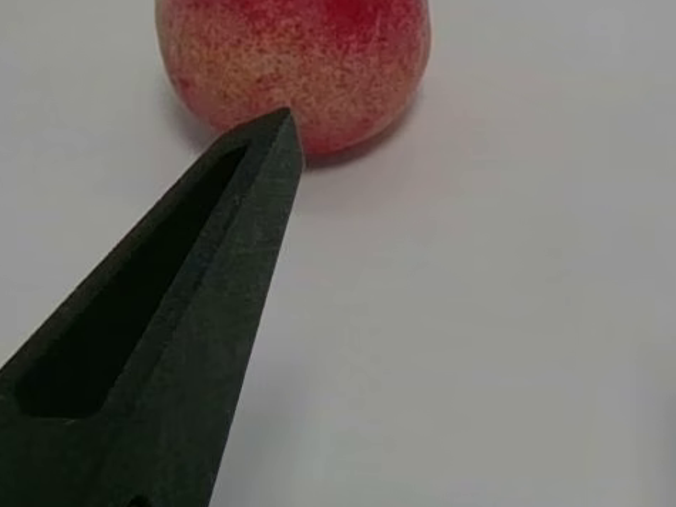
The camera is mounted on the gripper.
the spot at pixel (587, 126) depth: 270 millimeters
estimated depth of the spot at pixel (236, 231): 103 millimeters
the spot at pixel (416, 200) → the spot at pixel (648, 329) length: 74 millimeters
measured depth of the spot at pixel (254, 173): 109 millimeters
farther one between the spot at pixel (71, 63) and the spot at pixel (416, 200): the spot at pixel (71, 63)
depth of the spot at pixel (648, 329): 218 millimeters
